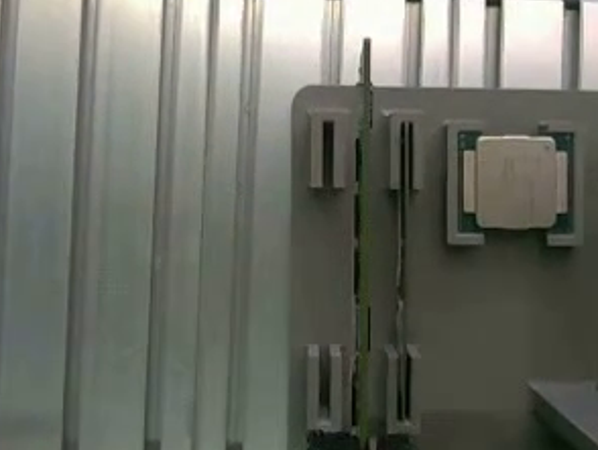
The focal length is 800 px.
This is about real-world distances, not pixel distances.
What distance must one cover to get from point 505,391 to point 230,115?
18.8 cm

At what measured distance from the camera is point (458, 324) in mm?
387

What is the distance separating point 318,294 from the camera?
387mm

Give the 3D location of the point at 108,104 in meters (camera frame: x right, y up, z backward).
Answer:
(-0.093, 0.059, -0.390)

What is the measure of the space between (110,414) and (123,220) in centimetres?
9.3

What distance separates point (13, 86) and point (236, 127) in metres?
0.11

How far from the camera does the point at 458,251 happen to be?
0.39m

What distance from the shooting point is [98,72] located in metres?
0.39

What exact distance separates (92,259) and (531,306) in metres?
0.21

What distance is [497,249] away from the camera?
1.262 feet

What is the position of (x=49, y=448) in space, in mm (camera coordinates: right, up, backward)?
(-120, -107, -397)

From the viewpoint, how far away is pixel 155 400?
39.6 centimetres

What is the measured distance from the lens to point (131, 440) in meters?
0.40

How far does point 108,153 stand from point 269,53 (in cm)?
9.2

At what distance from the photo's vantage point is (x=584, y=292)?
38.7cm

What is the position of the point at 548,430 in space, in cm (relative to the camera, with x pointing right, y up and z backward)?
(12.0, -9.8, -39.0)

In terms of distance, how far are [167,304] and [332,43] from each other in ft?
0.49

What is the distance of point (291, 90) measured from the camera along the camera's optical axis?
1.275ft
